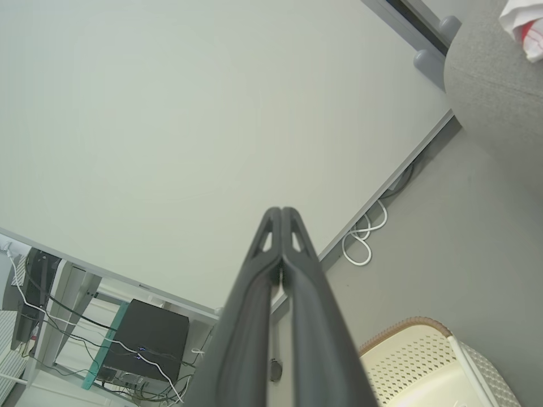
Q1. How far is the basket at 416,350 from me, looking through this camera?
A1. 45 cm.

Q2. Camera distance of the surface at 34,316?
A2. 106 cm.

Q3. Distance, the basket at 416,350 to the surface at 395,47?
A3. 60 cm.

Q4. Does the camera see the surface at 166,312 at a greater distance than the surface at 395,47?
A4. Yes.

Q5. How do the surface at 393,353 and the surface at 67,21 compare, which is closer to the camera?
A5. The surface at 393,353.

